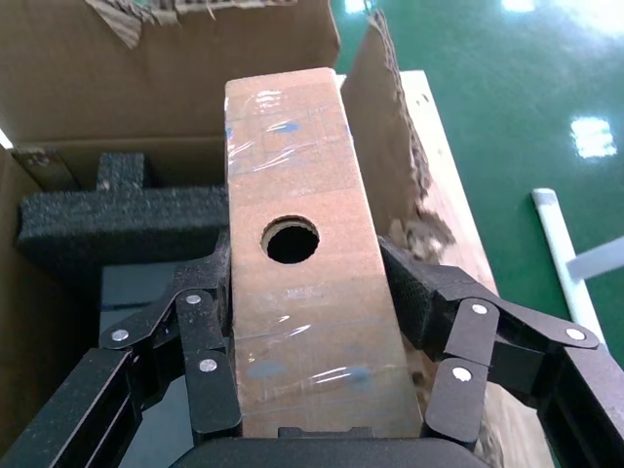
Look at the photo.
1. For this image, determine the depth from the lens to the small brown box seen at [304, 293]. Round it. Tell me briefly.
Estimated at 14 cm.
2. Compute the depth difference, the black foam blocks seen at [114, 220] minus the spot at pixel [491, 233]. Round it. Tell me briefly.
Around -94 cm, I think.
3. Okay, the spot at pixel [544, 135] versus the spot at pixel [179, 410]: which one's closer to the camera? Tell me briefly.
The spot at pixel [179, 410], by the look of it.
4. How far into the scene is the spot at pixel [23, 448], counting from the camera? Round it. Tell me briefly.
Roughly 7 cm.
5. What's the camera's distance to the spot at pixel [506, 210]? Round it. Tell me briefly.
Somewhere near 134 cm.
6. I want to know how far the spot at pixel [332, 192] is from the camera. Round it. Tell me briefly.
Its depth is about 15 cm.
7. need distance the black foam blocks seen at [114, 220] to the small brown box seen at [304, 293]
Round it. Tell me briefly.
28 cm
